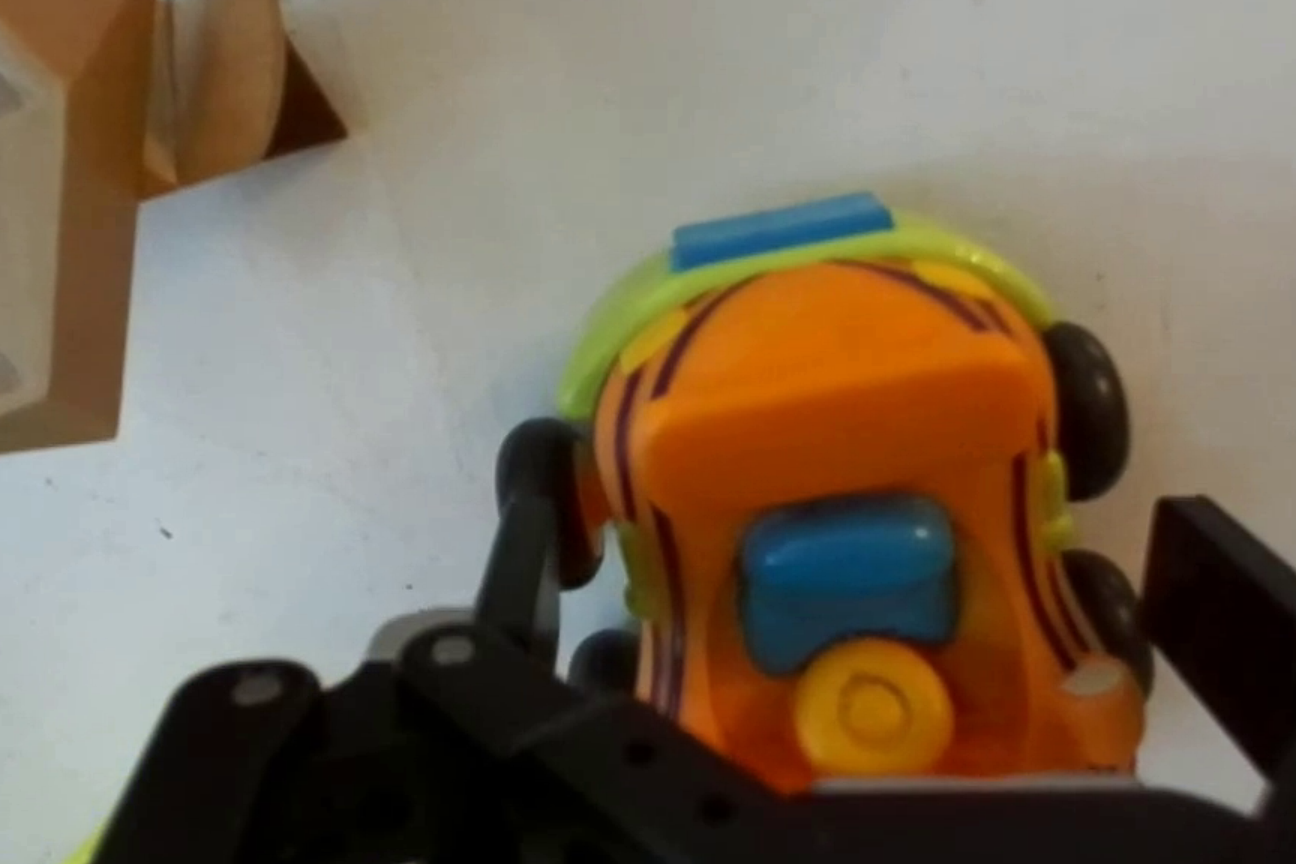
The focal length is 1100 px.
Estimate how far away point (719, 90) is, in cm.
17.1
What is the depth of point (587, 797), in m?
0.086
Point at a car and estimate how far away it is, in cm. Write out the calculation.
Location: (837, 371)
Endpoints: (610, 517), (1068, 478)
Size in pixels = √((1068 - 610)² + (517 - 478)²) = 460 px
Real size ≈ 6.1 cm
Distance from the camera = focal length × real size / size in pixels = 1100 × 6.1 / 460 = 14.6 cm
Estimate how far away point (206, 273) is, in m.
0.182
